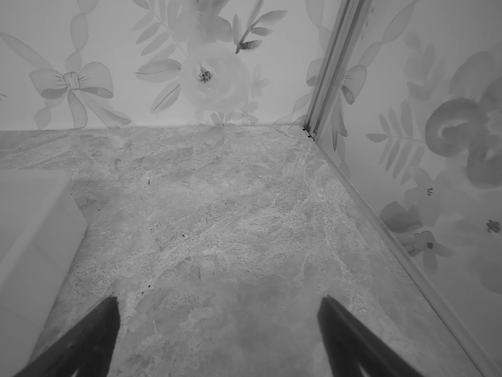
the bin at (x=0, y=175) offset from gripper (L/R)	left 9 inches
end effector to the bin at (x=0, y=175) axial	6 inches
